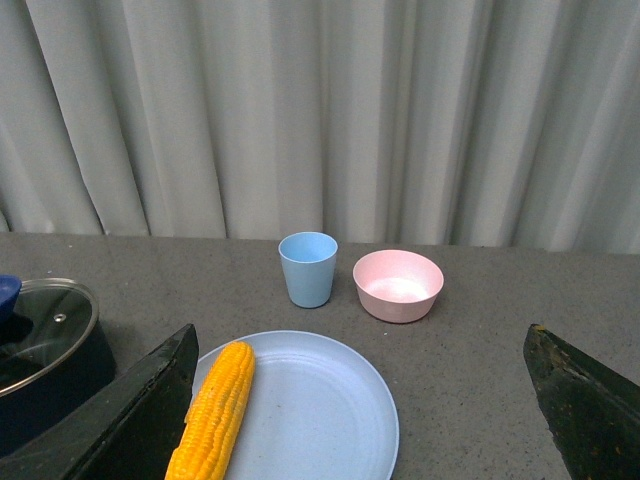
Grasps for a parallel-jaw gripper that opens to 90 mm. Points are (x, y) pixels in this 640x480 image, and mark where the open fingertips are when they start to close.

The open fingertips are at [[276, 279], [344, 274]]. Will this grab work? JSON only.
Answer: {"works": true}

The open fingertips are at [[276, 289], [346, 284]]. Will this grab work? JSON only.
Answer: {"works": false, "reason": "slips"}

